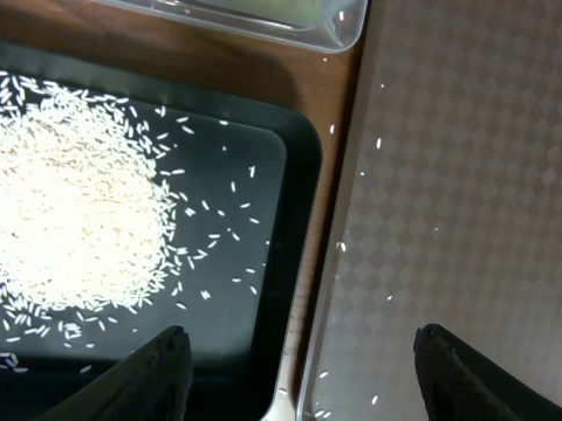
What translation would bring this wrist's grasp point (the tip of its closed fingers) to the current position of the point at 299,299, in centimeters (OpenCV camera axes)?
(0.9, 2.7, 16.2)

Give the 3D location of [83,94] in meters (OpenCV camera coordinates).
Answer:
(-0.106, -0.063, 0.210)

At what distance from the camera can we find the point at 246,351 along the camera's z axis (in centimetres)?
25.3

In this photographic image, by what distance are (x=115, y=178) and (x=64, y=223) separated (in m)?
0.038

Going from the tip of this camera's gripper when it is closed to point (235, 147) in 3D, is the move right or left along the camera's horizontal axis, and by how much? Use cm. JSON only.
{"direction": "left", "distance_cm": 3.1}

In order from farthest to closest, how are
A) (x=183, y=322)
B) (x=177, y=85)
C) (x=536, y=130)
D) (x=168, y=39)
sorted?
(x=536, y=130) > (x=183, y=322) > (x=168, y=39) > (x=177, y=85)

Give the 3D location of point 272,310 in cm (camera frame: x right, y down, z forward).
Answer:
(-0.5, 6.3, 24.2)

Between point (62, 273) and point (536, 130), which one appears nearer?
point (62, 273)

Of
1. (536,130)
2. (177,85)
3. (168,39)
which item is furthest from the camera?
(536,130)

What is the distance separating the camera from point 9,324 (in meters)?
0.220

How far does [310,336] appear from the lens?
25.9 centimetres

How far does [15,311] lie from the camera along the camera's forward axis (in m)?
0.220

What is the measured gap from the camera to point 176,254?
0.234 m

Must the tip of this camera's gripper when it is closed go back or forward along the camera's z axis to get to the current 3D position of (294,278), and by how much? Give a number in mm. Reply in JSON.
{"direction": "forward", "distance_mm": 125}

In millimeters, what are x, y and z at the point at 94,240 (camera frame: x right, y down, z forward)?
(-107, 17, 223)

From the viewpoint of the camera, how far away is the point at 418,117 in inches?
9.99

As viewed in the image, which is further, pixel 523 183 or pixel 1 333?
pixel 523 183

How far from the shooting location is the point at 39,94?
0.677 feet

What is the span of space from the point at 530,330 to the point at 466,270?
0.291 ft

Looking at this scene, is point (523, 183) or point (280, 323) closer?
point (280, 323)

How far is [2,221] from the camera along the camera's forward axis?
21.2cm

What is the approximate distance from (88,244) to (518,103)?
30.4 centimetres

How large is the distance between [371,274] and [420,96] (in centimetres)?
12.6

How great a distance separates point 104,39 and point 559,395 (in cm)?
44.1

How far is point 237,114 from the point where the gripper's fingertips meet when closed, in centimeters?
15.7

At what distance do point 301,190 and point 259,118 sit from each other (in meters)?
0.048

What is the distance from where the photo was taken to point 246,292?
0.247m
